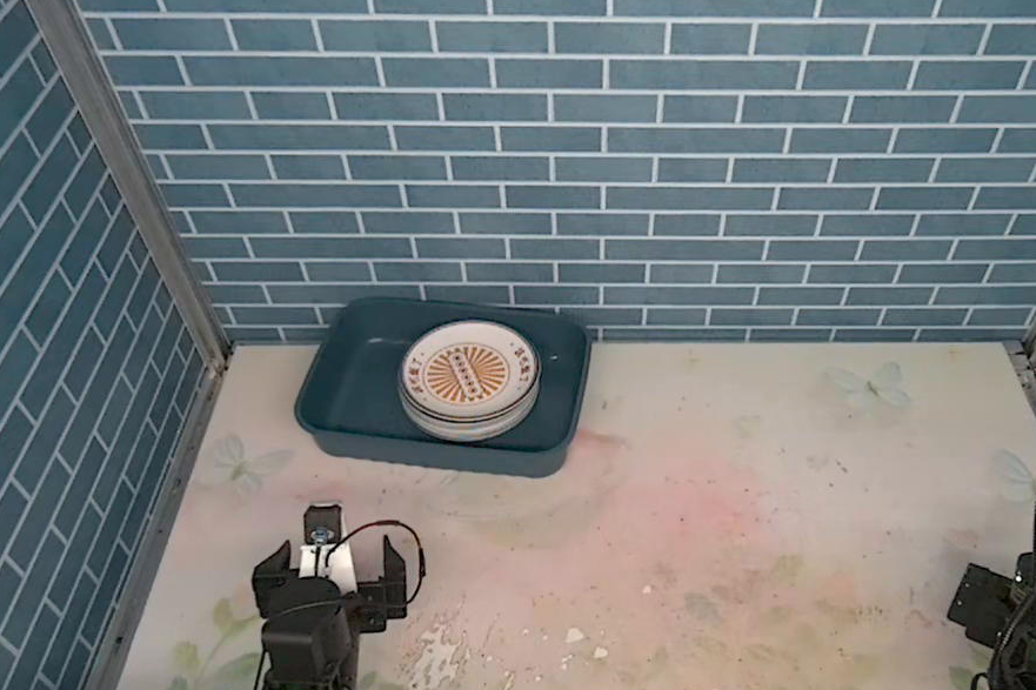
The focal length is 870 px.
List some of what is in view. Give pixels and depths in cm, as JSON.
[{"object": "teal plastic bin", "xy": [353, 415], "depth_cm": 116.3}, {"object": "orange sunburst plate", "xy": [465, 380], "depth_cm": 113.0}]
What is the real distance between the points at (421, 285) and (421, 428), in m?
0.226
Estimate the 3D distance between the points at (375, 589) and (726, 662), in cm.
38.3
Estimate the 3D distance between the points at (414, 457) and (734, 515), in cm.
41.5
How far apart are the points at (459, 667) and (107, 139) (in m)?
0.732
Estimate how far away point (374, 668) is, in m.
0.934
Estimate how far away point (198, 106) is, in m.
1.002
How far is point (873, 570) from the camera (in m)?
1.022
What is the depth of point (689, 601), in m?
0.988
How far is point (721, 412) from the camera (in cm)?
117.8
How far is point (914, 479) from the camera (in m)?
1.107
